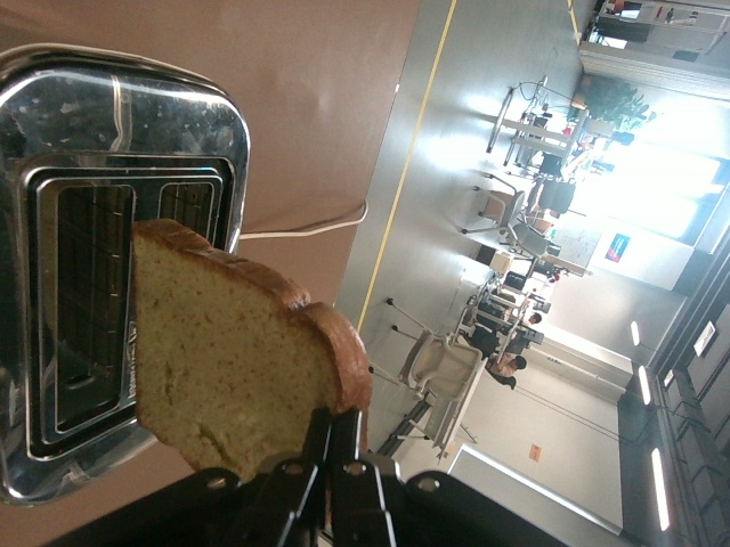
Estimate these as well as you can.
Say the depth of the bread at x=234, y=359. Measure in m.

Maybe 0.184 metres.

How long would a straight line from the surface at x=80, y=50 to the surface at x=121, y=91 be, in m?

0.020 metres

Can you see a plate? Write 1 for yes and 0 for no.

0

